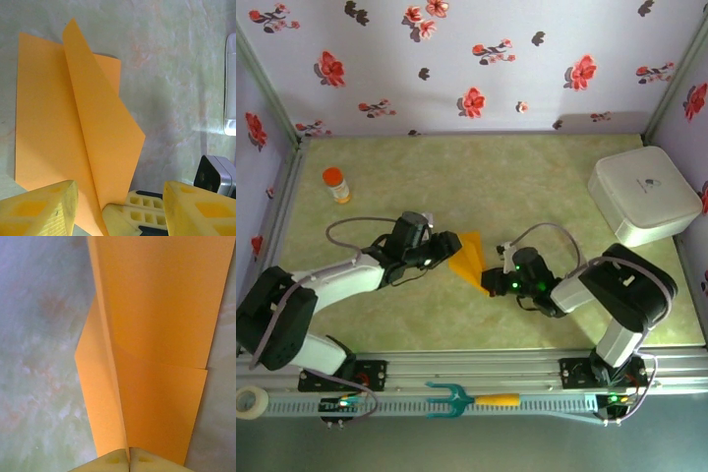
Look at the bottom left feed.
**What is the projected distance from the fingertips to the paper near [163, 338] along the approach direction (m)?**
0.037

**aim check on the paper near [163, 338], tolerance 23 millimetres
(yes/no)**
no

